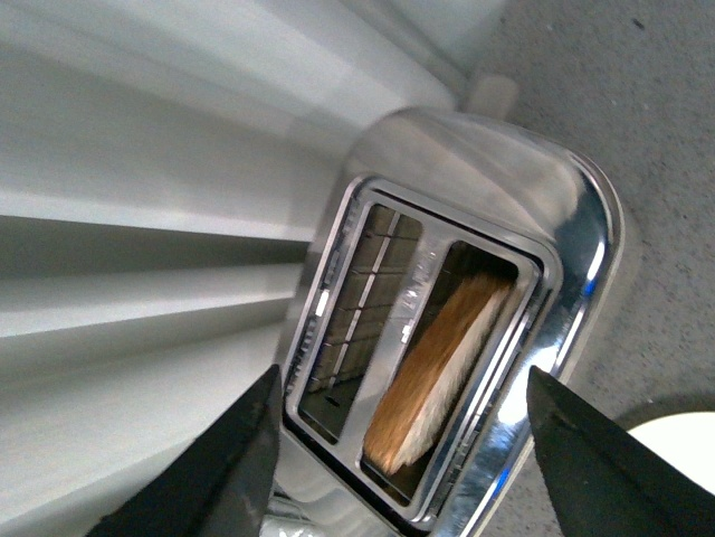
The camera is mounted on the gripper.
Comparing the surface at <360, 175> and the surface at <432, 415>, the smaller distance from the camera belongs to the surface at <432, 415>.
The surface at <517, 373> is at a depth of 8.8 inches.
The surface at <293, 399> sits 13.3 inches from the camera.
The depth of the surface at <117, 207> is 9.1 inches.
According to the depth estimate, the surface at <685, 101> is 13.0 inches from the camera.
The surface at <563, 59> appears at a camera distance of 15.3 inches.
